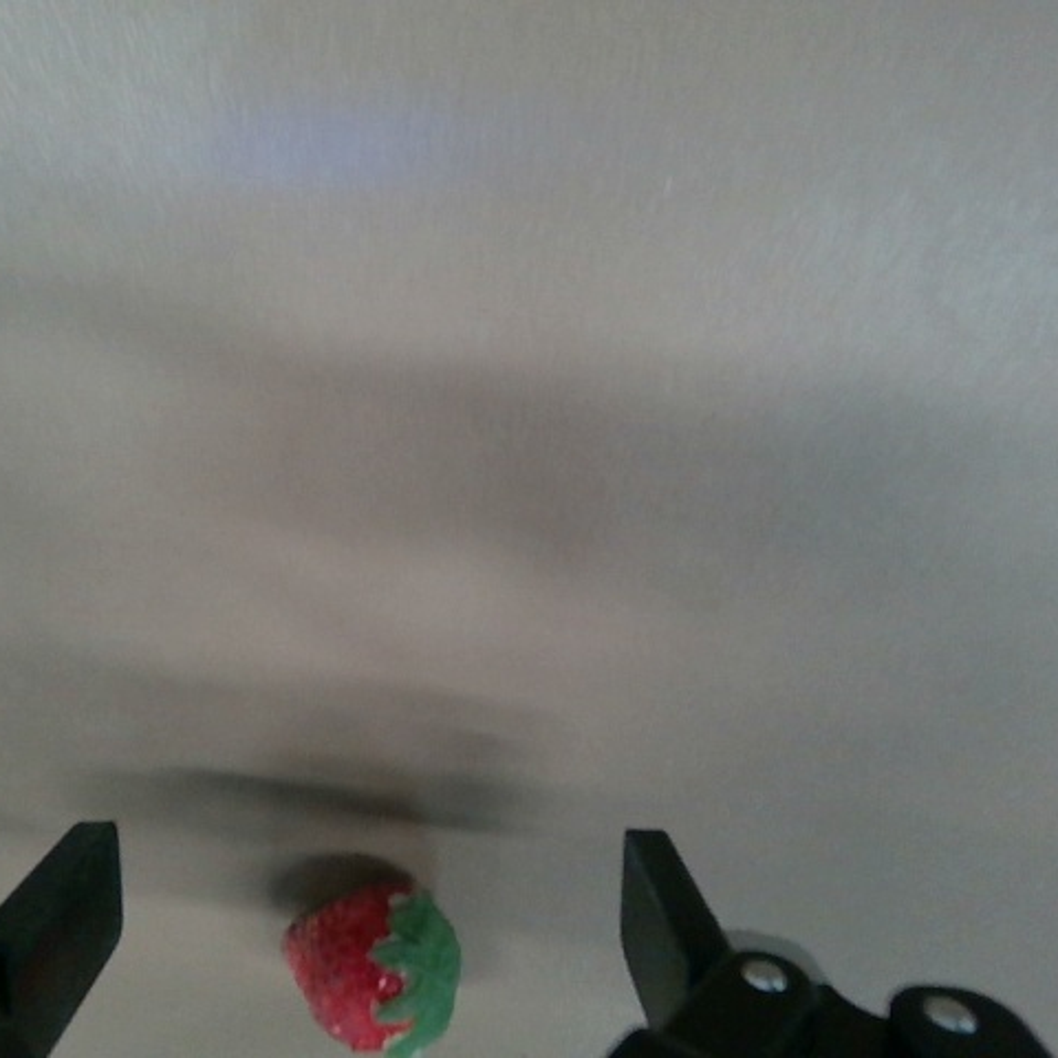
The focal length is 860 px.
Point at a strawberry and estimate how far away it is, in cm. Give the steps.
Location: (373, 957)
Edge pixels: (312, 1007), (455, 940)
Size in pixels = √((455 − 312)² + (1007 − 940)²) = 158 px
Actual size ≈ 2.9 cm
Distance = focal length × actual size / size in pixels = 860 × 2.9 / 158 = 15.8 cm
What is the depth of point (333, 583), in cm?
15.4
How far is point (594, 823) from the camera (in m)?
0.173
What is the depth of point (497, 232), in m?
0.136
